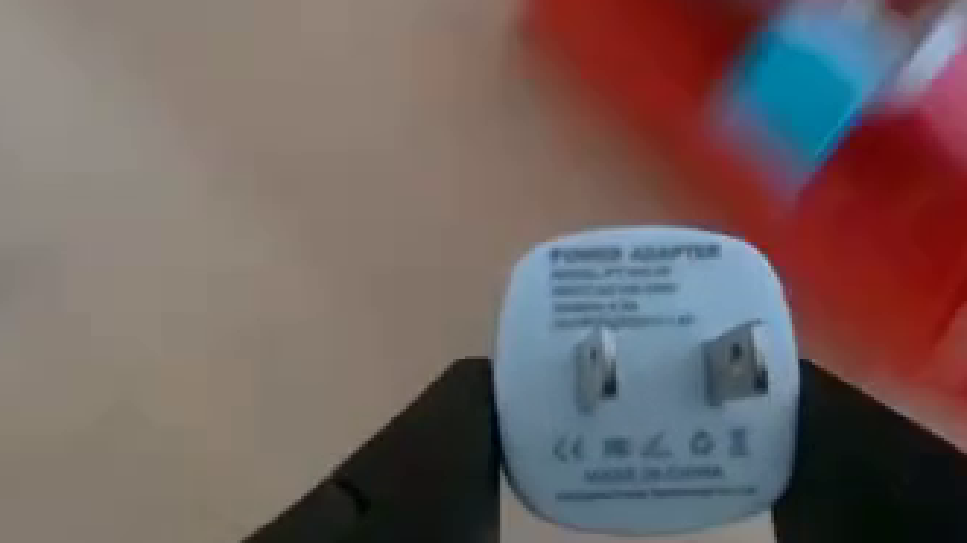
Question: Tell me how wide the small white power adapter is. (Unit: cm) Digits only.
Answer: 3.0

